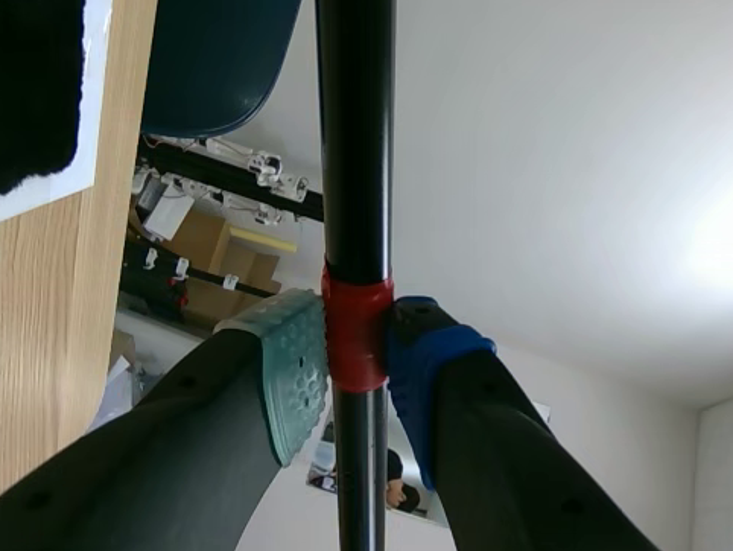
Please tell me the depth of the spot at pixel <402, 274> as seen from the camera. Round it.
About 2.30m from the camera.
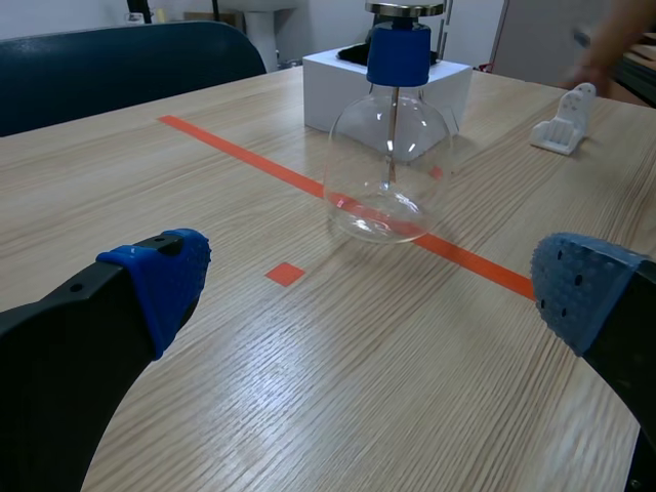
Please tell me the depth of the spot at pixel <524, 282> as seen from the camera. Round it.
About 0.28m from the camera.
